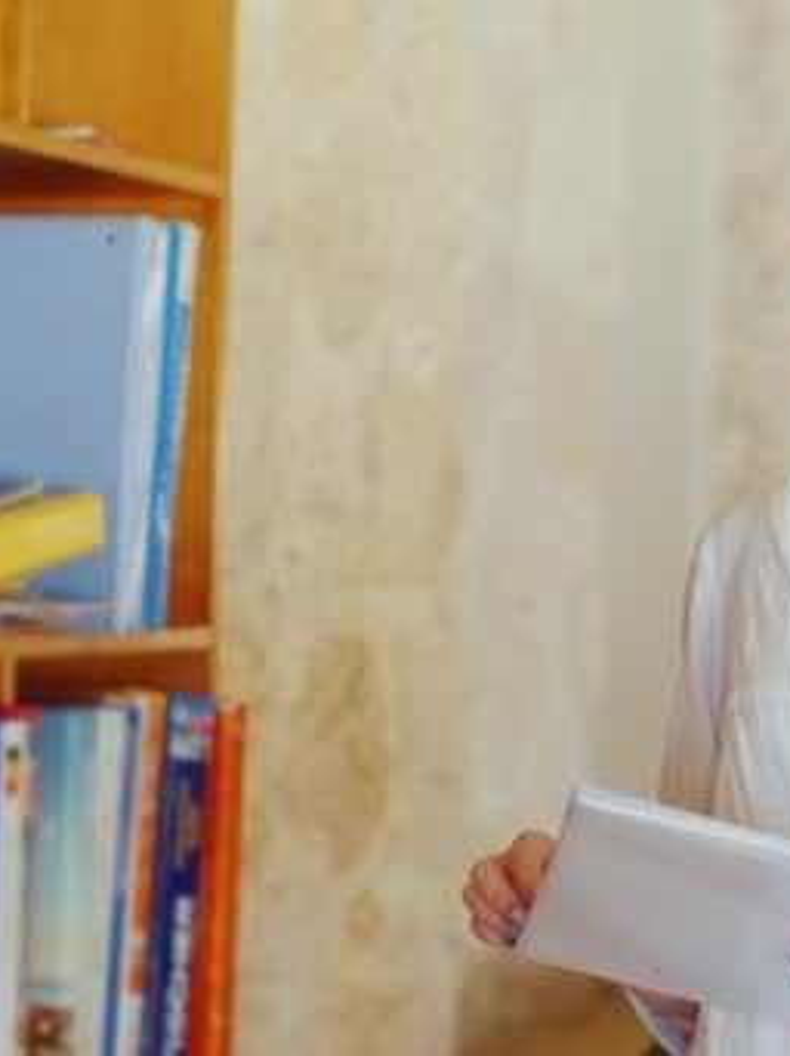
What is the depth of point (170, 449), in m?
2.63
